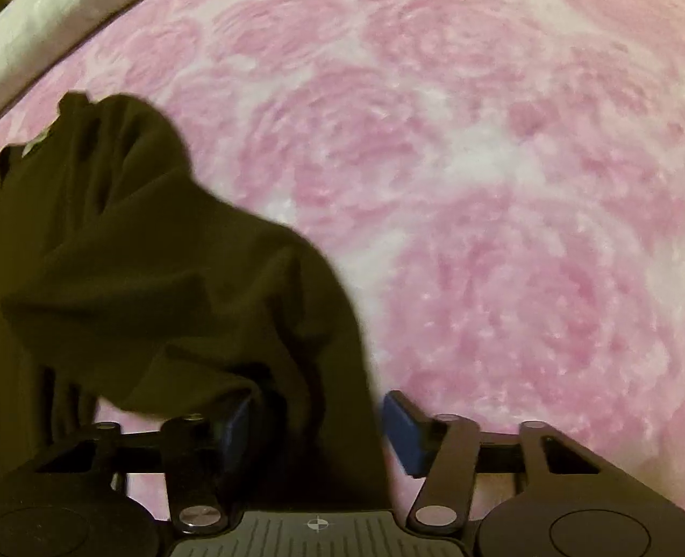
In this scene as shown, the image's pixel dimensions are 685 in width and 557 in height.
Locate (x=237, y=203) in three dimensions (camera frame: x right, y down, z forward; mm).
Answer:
(-61, -44, 227)

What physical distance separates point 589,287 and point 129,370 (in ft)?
0.695

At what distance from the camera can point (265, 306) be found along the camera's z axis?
0.539 feet

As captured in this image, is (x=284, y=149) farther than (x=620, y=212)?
Yes

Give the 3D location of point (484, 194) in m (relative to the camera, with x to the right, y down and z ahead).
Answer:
(0.069, -0.041, 0.183)

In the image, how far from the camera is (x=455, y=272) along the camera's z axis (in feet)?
0.573

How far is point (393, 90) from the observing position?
0.221m

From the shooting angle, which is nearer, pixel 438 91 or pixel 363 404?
pixel 363 404

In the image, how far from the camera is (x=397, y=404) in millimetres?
116

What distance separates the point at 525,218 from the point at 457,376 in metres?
0.080

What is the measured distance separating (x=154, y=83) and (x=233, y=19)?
0.092 metres

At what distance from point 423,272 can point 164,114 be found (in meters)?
0.228

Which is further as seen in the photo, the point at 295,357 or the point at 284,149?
the point at 284,149

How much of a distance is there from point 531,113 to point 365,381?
0.166 m

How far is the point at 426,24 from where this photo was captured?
0.233 metres

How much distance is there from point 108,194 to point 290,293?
17.8 cm

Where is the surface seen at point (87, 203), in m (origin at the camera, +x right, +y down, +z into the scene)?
(-0.187, -0.060, 0.251)

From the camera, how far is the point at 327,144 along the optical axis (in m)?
0.222

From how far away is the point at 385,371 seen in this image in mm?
163

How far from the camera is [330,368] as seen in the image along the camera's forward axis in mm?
154

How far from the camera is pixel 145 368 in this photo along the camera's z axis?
0.166 meters
